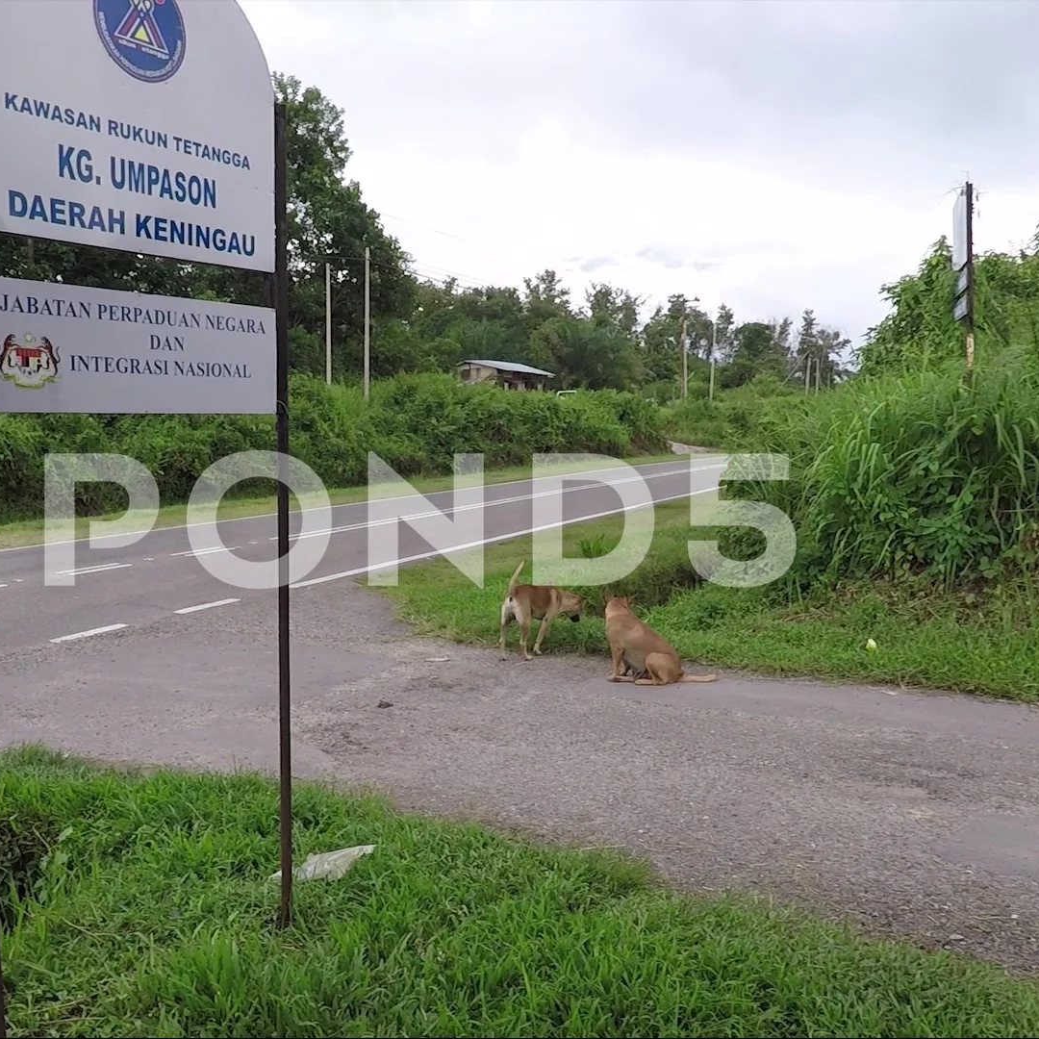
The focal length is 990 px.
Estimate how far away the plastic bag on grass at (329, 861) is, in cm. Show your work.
Edges: (294, 868), (371, 853)
Real span ≈ 27.1 cm
Span in pixels = √((371 - 294)² + (868 - 853)²) = 78 px
Depth = focal length × real span / span in pixels = 990 × 27.1 / 78 = 344.0 cm
